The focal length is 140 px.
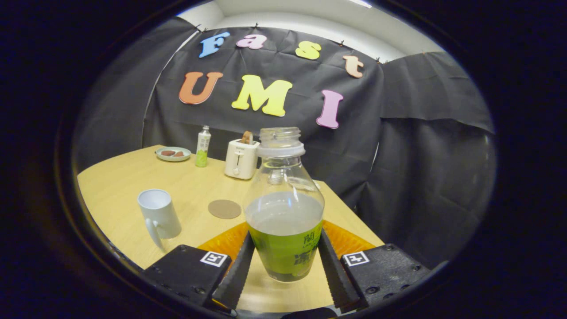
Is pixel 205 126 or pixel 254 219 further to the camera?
pixel 205 126

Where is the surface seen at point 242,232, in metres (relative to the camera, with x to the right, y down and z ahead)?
(-0.039, 0.068, 0.103)

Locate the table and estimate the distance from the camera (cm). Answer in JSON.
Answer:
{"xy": [186, 186], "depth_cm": 38.6}

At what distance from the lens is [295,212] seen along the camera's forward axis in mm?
82

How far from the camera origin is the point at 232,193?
445 millimetres

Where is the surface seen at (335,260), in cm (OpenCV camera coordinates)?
(2.9, 6.8, 6.2)

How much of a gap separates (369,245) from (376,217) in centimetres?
93.5

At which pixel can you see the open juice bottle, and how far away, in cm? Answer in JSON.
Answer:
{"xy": [285, 221], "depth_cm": 7.9}

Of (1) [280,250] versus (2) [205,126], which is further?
(2) [205,126]

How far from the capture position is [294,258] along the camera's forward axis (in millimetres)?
85

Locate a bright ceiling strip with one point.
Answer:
(359,2)

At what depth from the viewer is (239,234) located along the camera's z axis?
0.324 ft

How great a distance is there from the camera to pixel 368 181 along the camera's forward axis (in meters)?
0.92

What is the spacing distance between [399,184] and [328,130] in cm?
61.0

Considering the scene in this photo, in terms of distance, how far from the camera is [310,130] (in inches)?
33.94

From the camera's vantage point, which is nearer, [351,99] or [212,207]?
[212,207]

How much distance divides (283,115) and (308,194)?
816 mm

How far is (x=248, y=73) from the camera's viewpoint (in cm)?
73.4

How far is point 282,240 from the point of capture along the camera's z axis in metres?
0.08

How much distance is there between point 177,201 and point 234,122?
64.0cm
